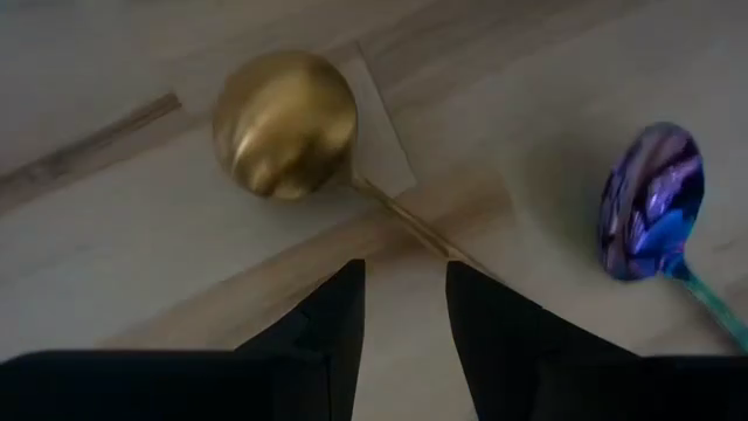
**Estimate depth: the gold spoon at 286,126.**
9.7 cm

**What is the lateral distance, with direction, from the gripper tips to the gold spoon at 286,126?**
left by 3.3 cm

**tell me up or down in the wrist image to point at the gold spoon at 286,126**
up

